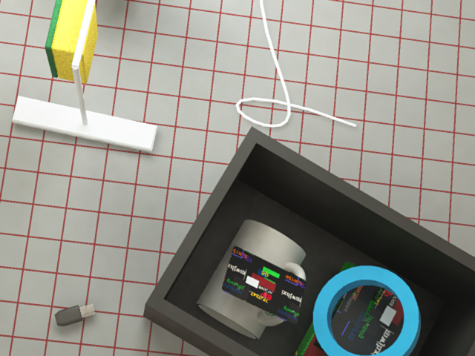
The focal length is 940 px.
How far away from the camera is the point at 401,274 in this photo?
106.7 cm

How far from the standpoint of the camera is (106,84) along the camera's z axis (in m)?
1.085

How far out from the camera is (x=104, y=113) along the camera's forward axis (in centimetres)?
107.7

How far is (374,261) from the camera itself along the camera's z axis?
107.2 centimetres

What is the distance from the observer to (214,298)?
976 millimetres

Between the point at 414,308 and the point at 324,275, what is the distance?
0.550ft

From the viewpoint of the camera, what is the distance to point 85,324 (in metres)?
1.025

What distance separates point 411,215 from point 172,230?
10.96 inches

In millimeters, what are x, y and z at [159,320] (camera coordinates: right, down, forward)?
(-80, 145, 957)

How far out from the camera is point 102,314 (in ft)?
3.375

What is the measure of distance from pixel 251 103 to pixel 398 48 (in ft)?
0.635

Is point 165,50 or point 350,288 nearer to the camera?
point 350,288

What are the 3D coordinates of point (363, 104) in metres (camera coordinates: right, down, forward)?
(0.149, -0.087, 1.114)

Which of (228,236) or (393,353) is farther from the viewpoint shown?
(228,236)

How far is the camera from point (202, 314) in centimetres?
103.8

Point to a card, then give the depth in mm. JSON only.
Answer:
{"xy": [264, 285], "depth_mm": 940}

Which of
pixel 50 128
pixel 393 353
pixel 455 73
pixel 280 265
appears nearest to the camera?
pixel 393 353

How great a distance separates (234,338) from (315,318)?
0.135 meters

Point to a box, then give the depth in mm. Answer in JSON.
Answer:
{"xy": [369, 328], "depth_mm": 962}
